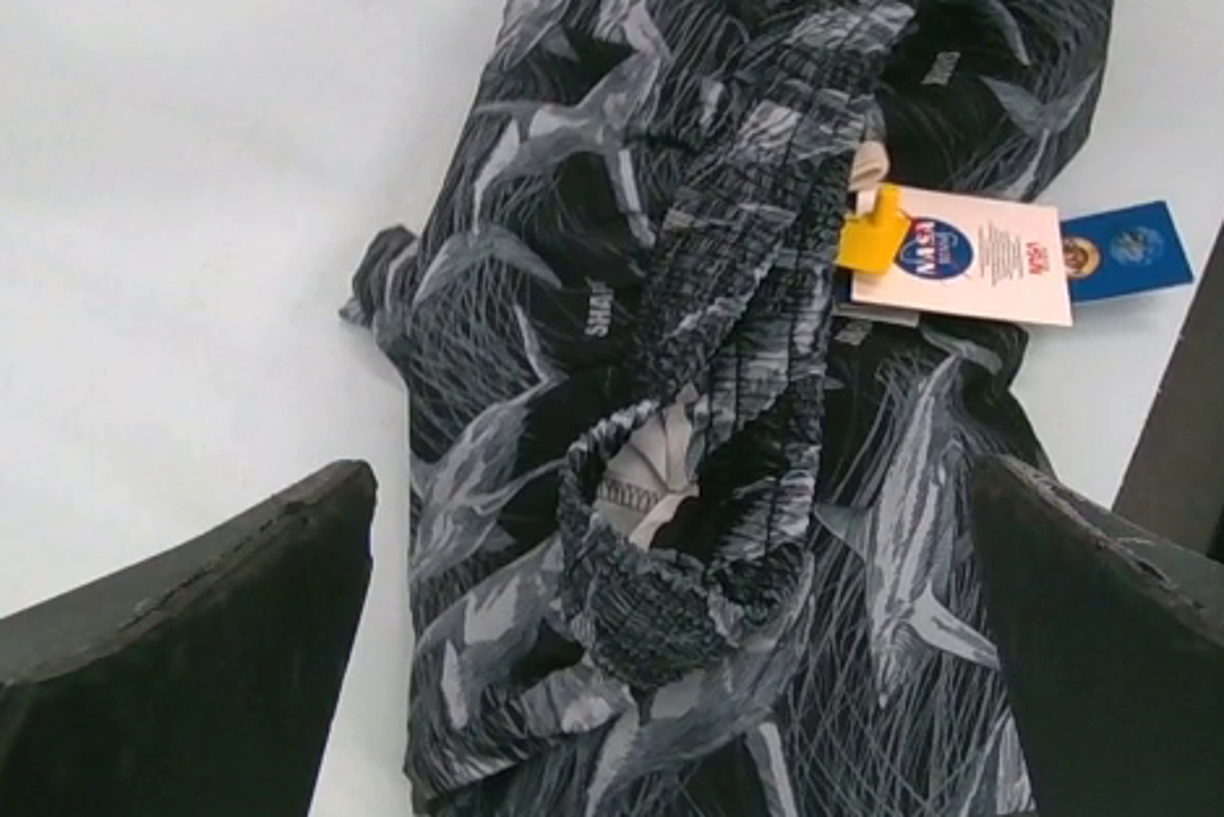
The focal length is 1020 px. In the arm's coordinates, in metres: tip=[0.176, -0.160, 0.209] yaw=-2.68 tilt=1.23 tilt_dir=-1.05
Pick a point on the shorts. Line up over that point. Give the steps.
Shorts: pixel (726, 330)
Spot straight below the gripper: (756, 596)
Error right in the picture ~ -0.007 m
Error up in the picture ~ 0.080 m
Picture right, in the arm's axes = (cos(yaw), sin(yaw)) = (cos(-2.68), sin(-2.68)) = (-0.895, -0.445)
Picture up, in the arm's axes = (-sin(yaw), cos(yaw)) = (0.445, -0.895)
Move = error right * picture right + error up * picture up = -0.007 * (-0.895, -0.445) + 0.080 * (0.445, -0.895) = (0.042, -0.068) m
New position = tip + move = (0.176, -0.160) + (0.042, -0.068) = (0.218, -0.228) m
Distance to move = sqrt(0.042**2 + (-0.068)**2) = 0.080 m
Lined up before the move (within 0.02 m)? 0.080 >= 0.02, so no
